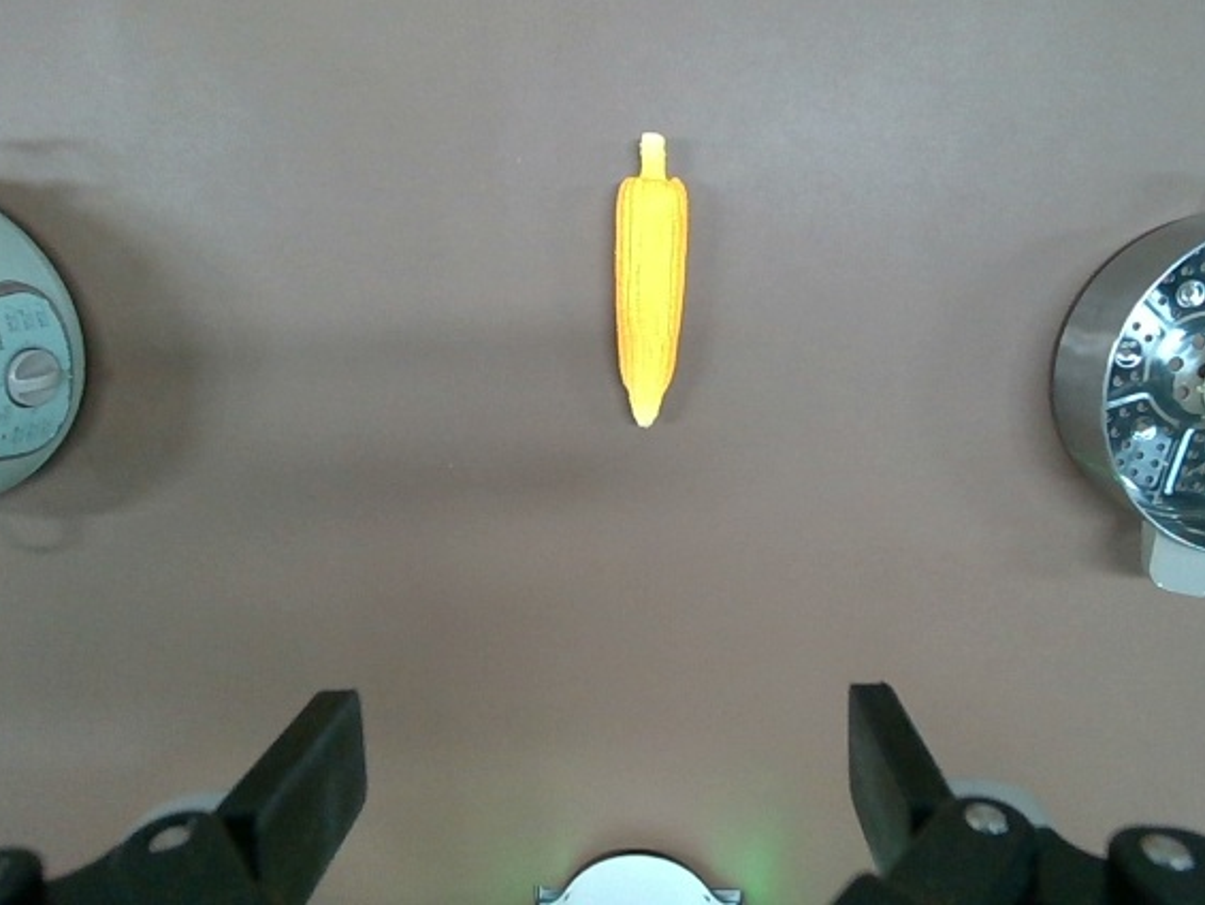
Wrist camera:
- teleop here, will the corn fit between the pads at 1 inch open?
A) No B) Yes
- A)
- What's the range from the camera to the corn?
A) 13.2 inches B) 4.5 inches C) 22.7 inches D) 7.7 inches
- C)
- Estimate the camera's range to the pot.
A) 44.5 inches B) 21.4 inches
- B)
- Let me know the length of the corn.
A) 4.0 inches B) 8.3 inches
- B)
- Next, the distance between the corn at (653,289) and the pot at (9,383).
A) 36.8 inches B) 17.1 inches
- B)
